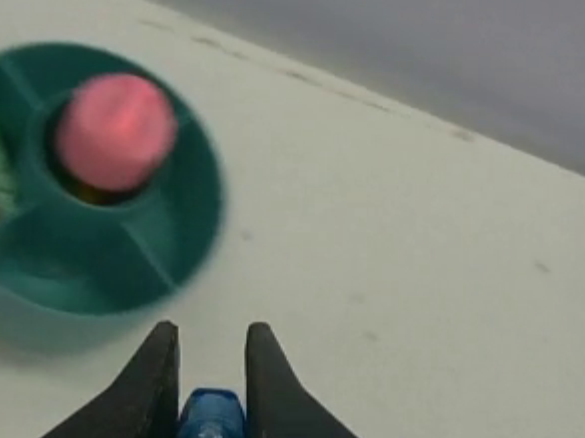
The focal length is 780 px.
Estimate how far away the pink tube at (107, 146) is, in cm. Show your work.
Actual span ≈ 5.3 cm
Endpoints: (85, 185), (145, 81)
Span in pixels = √((145 - 85)² + (185 - 81)²) = 120 px
Distance from the camera = focal length × actual span / span in pixels = 780 × 5.3 / 120 = 34.5 cm
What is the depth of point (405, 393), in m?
0.528
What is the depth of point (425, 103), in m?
0.654
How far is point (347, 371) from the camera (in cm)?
51.3
